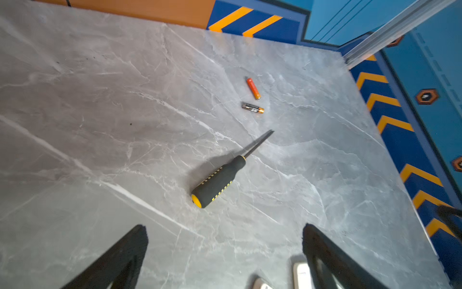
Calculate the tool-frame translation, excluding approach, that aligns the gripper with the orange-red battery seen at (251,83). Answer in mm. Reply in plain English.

Aligning the claw with the orange-red battery seen at (251,83) in the tool frame takes 53 mm right and 41 mm up.

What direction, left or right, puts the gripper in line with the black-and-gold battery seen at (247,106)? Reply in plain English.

To reach the black-and-gold battery seen at (247,106), the hand has to go right.

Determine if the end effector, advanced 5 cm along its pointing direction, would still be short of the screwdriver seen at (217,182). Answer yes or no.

yes

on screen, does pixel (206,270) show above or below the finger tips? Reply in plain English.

In the frame, pixel (206,270) is below the finger tips.

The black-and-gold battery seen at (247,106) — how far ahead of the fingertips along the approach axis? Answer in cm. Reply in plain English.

For the fingertips to be even with the black-and-gold battery seen at (247,106), the arm must advance 22.7 cm.

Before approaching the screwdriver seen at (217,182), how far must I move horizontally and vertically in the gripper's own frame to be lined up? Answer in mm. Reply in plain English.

In the tool frame, pointing the fingers straight at the screwdriver seen at (217,182) calls for a shift of 9 mm left and 51 mm down.

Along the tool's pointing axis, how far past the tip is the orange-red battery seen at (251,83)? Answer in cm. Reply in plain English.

The approach-axis offset between the TCP and the orange-red battery seen at (251,83) is 26.6 cm.

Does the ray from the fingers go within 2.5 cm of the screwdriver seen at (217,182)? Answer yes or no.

no

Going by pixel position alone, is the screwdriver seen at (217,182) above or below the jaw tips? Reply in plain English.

In the picture, the screwdriver seen at (217,182) is above the jaw tips.

